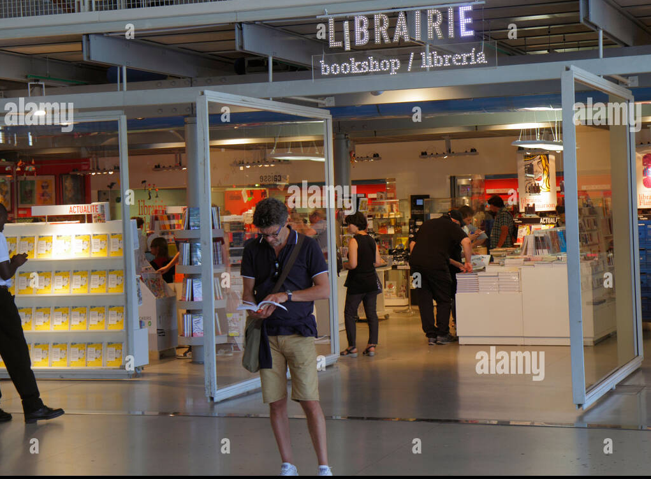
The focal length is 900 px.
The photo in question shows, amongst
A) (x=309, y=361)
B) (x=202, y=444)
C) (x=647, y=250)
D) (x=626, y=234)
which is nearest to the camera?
(x=309, y=361)

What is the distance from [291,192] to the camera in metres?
8.91

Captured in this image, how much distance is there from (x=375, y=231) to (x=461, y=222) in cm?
633

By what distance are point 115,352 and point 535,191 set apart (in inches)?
319

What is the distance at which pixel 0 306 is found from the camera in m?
6.97

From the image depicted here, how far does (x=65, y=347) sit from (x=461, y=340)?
449cm

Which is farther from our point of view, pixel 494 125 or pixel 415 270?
pixel 494 125

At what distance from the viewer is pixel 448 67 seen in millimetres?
8648

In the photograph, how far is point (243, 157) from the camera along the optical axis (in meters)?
8.86

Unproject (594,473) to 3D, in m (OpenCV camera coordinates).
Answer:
(1.54, 1.34, 5.18)

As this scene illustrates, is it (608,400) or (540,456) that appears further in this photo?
(608,400)

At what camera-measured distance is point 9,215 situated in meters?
9.34

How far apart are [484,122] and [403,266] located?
9.38 feet

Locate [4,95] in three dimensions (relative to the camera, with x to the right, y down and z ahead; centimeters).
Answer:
(-431, -193, 1208)

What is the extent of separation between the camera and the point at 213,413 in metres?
7.25

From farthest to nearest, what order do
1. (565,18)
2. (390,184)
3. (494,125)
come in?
(390,184)
(494,125)
(565,18)

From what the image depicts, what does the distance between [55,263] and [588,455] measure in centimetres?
583

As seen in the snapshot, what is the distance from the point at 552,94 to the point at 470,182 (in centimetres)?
768

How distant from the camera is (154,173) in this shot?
67.8 ft

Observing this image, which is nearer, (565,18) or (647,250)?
(565,18)

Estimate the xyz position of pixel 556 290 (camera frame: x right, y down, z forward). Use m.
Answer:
(2.57, 0.57, 10.04)

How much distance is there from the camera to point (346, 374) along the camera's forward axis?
8886 mm

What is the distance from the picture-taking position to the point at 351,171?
19.3 metres
